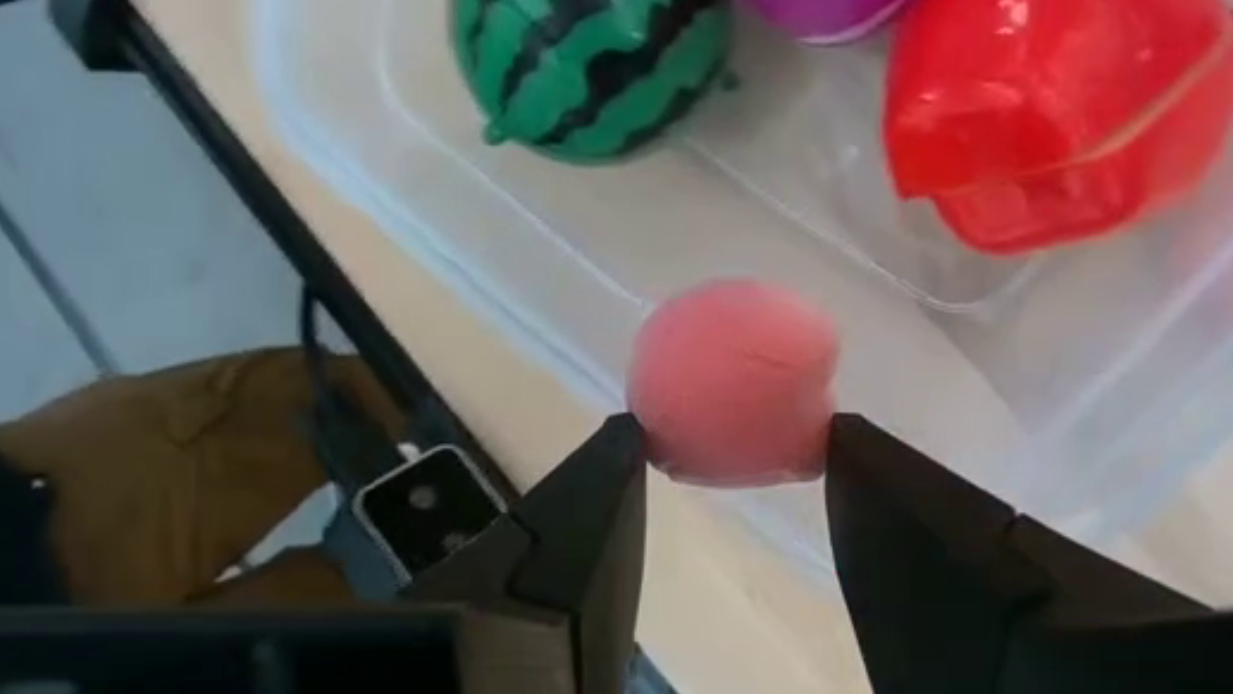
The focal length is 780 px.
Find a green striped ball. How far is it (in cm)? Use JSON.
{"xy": [592, 10], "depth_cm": 14.6}
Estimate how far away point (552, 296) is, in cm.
24.7
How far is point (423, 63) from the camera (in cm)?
24.5
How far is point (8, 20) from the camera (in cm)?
182.3
